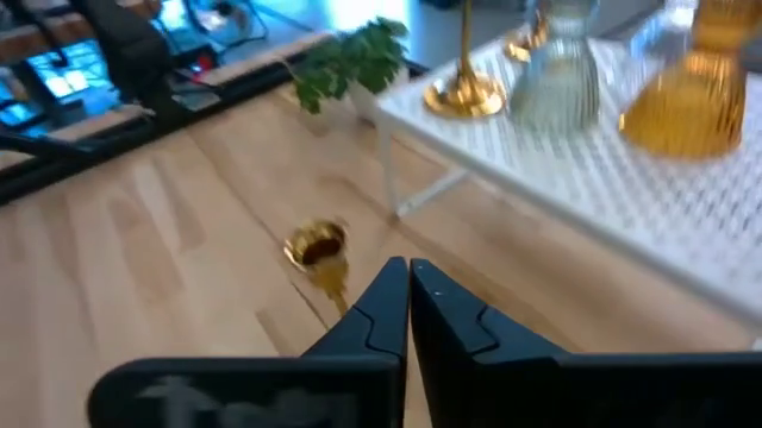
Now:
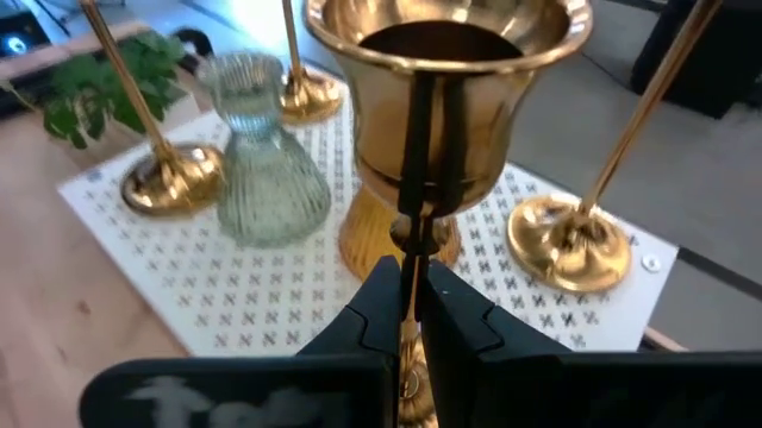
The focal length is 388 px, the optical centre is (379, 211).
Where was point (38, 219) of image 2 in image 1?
[291, 163]
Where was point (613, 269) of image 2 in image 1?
out of view
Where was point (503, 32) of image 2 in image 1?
out of view
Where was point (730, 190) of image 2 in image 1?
out of view
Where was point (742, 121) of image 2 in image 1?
out of view
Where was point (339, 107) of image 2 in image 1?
hidden
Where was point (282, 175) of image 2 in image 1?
[575, 73]
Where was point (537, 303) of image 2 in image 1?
out of view
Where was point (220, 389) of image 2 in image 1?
on the gripper
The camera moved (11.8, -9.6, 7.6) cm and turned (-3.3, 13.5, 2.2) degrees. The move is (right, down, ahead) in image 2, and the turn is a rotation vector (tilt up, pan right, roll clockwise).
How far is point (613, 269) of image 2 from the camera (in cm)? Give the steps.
Same point in image 1: out of view, so can't triangulate
Estimated depth ≈ 20.2 cm
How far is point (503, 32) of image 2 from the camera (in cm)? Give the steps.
Same point in image 1: out of view, so can't triangulate
Estimated depth ≈ 9.1 cm
